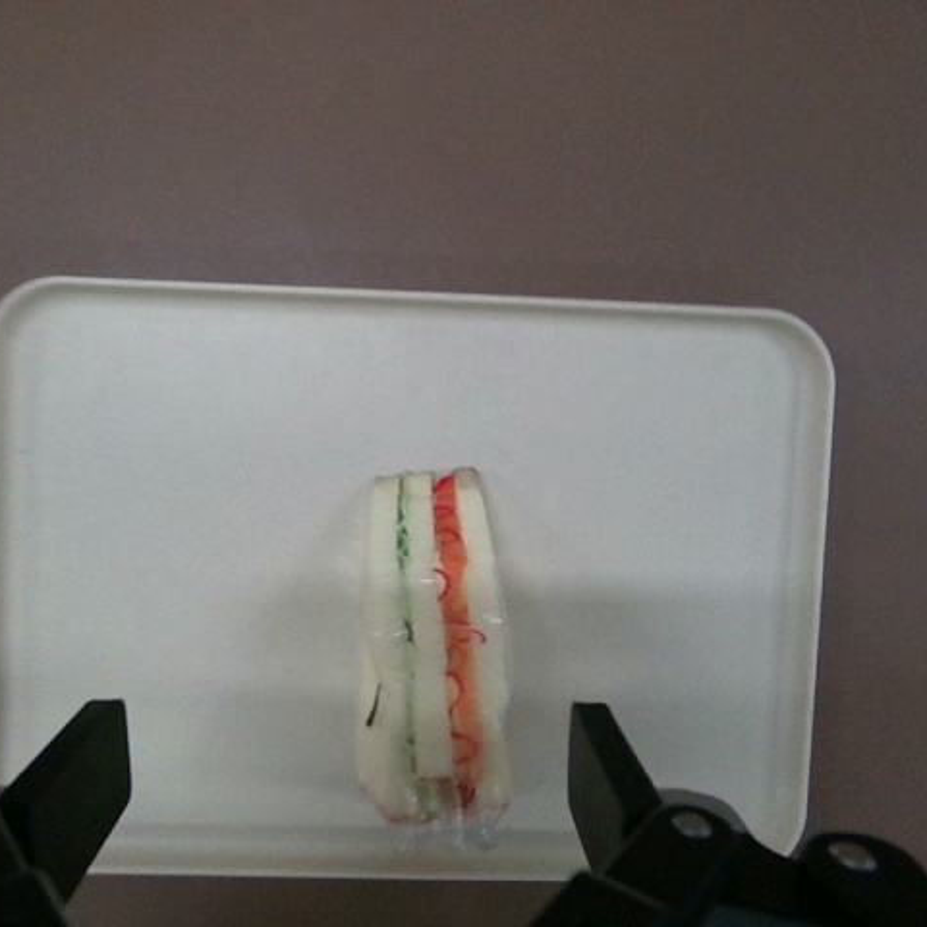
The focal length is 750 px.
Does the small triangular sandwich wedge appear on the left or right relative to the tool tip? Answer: To bring the tool in line with the small triangular sandwich wedge, nudge it right.
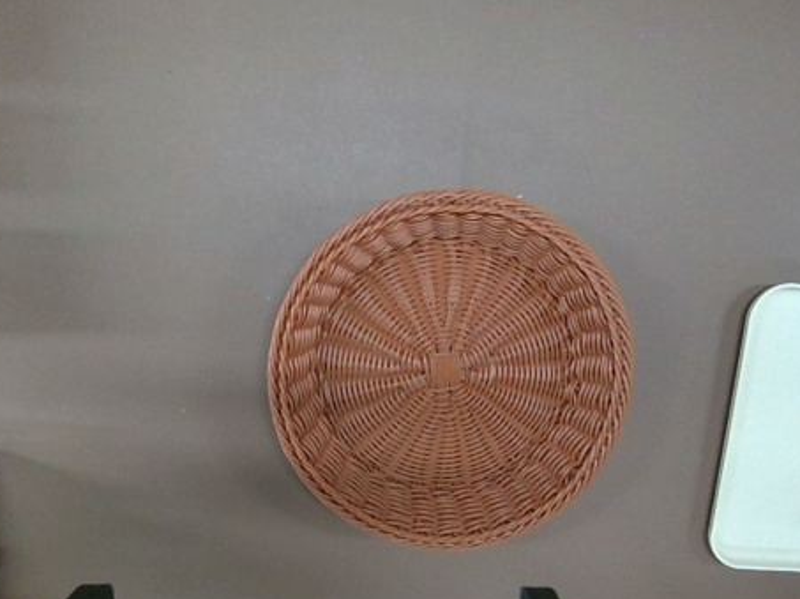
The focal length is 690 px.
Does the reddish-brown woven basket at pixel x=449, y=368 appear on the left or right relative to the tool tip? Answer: To bring the tool in line with the reddish-brown woven basket, nudge it right.
